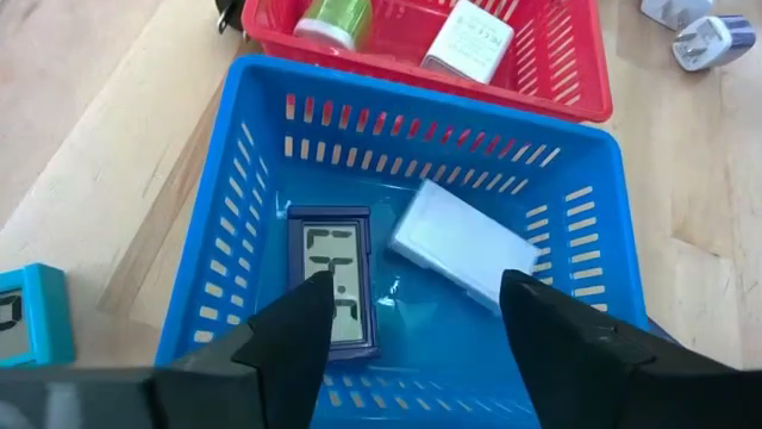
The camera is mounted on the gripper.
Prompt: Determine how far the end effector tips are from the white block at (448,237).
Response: I estimate 6.2cm.

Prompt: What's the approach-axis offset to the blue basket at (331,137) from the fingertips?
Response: About 6.8cm along the axis.

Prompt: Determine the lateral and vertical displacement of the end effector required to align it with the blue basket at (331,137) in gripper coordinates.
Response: Move the gripper 3.3cm to the left and 3.2cm up.

